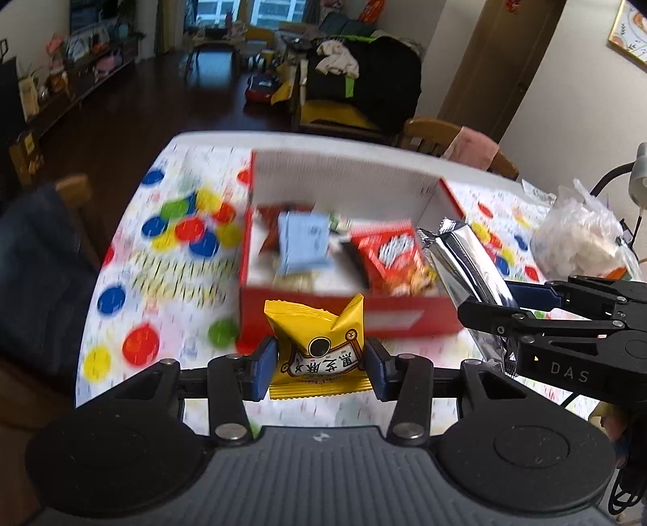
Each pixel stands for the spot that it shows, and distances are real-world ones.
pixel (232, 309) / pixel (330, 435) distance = 29.0 centimetres
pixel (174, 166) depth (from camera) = 46.8 centimetres
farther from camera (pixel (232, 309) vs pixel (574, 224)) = Pixel (574, 224)
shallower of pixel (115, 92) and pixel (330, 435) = Pixel (330, 435)
